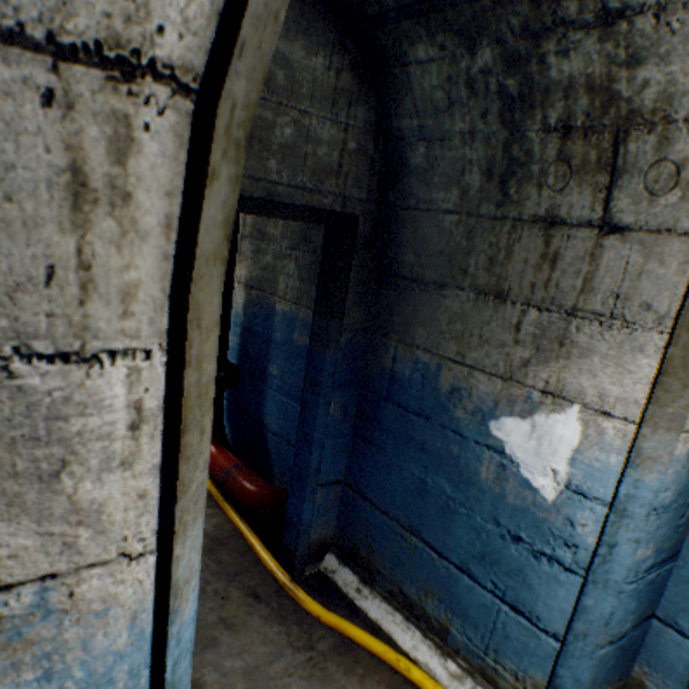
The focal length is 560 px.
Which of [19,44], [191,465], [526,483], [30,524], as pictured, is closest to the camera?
[19,44]

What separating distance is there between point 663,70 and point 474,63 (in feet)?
2.39

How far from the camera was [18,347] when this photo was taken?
0.66 metres

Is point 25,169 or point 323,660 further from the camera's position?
point 323,660

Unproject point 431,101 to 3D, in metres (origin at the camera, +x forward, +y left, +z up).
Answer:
(2.65, -0.38, 1.05)

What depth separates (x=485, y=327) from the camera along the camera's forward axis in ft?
8.51

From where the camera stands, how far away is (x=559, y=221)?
231 centimetres

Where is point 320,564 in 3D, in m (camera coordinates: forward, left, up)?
(3.45, 0.16, -1.45)

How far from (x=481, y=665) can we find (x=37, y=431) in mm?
2588

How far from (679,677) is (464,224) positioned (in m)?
2.29

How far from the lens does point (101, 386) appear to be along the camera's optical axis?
0.73m

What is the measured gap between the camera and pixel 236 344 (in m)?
4.49

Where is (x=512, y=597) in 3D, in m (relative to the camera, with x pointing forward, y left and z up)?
(2.43, -0.76, -1.16)

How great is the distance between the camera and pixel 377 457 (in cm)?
315

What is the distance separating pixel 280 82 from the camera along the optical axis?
100 inches

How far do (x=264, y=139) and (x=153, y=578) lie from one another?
2123mm

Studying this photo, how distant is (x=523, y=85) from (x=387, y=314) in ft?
4.06

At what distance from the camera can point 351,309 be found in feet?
10.2

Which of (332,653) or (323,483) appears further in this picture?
(323,483)

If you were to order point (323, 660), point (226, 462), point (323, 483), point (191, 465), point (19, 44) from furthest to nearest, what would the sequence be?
point (226, 462)
point (323, 483)
point (323, 660)
point (191, 465)
point (19, 44)

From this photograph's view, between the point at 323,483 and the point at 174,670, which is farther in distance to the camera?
the point at 323,483

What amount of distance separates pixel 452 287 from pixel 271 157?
3.36 feet

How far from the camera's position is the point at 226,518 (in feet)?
12.9
